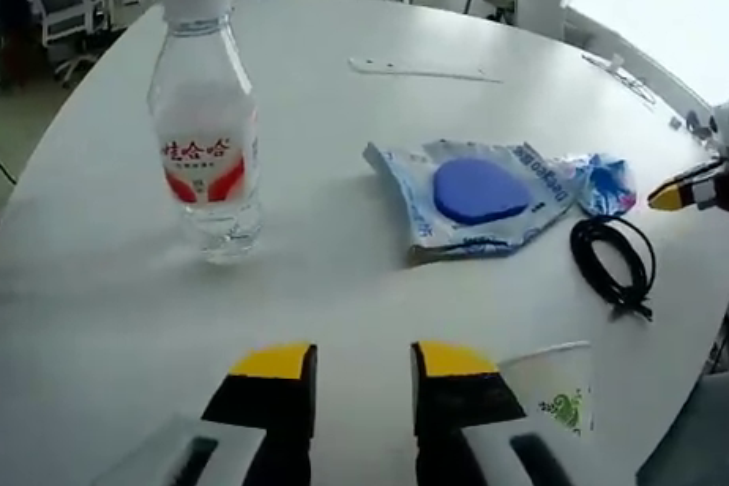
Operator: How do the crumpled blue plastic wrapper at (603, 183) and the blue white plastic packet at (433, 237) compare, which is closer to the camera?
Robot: blue white plastic packet
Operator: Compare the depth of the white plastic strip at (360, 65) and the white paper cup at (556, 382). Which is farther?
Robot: white plastic strip
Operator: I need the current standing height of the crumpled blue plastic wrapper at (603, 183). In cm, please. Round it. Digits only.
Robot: 3
